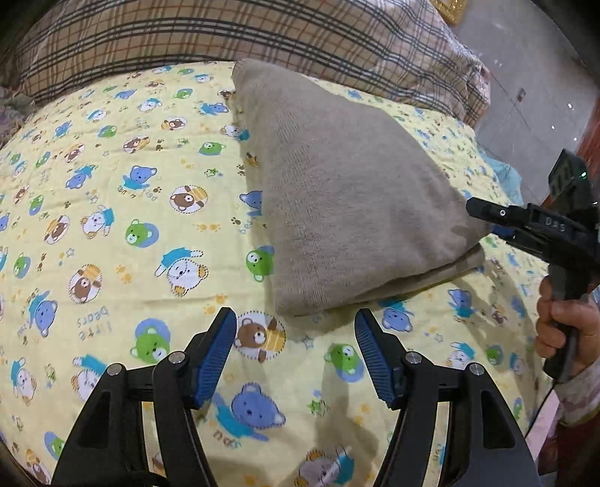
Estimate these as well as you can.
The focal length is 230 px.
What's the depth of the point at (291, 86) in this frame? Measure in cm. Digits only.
17.5
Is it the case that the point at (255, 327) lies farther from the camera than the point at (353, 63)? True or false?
false
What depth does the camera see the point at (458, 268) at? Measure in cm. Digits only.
18.1
